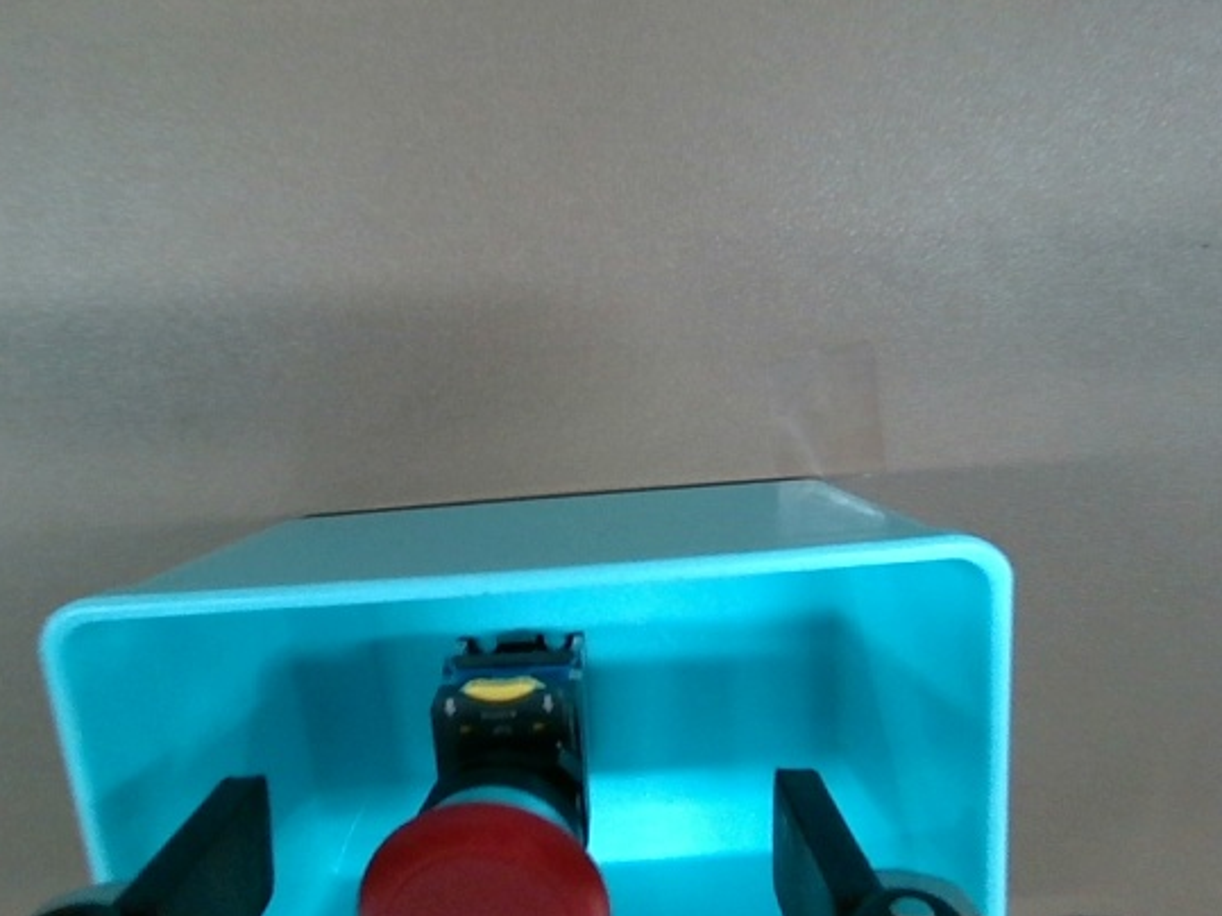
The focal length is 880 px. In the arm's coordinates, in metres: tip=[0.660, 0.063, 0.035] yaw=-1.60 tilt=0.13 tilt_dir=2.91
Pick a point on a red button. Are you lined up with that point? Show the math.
Red button: pixel (486, 905)
Going straight down, the gripper lands at: (525, 795)
Offset right in the image ≈ -0.002 m
Offset up in the image ≈ 0.006 m (measured parallel to the ground, though from here the point appears below the landing spot)
Image right, in the arm's axes = (cos(yaw), sin(yaw)) = (cos(-1.60), sin(-1.60)) = (-0.029, -1.000)
Image up, in the arm's axes = (-sin(yaw), cos(yaw)) = (1.000, -0.029)
Move = offset right × image right + offset up × image up = -0.002 × (-0.029, -1.000) + 0.006 × (1.000, -0.029) = (0.006, 0.002) m
New position = tip + move = (0.660, 0.063) + (0.006, 0.002) = (0.666, 0.065) m
Distance to move = √(0.006² + 0.002²) = 0.006 m
Lined up (within 0.02 m)? 0.006 < 0.02, so yes
